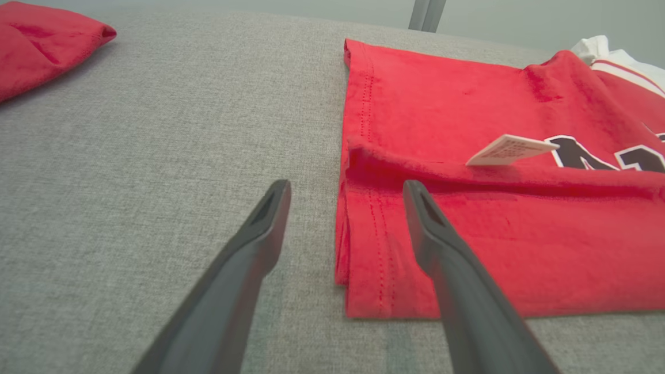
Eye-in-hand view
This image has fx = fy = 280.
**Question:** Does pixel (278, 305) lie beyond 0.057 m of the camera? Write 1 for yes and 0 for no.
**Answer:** 1

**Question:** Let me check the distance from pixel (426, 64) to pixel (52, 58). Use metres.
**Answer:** 0.290 m

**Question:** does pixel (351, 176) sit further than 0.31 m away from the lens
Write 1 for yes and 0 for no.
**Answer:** 0

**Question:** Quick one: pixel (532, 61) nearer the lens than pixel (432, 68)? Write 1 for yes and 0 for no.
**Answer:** 0

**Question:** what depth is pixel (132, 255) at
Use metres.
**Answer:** 0.126 m

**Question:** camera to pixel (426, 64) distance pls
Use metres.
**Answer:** 0.239 m

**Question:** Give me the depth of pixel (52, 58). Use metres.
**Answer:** 0.191 m

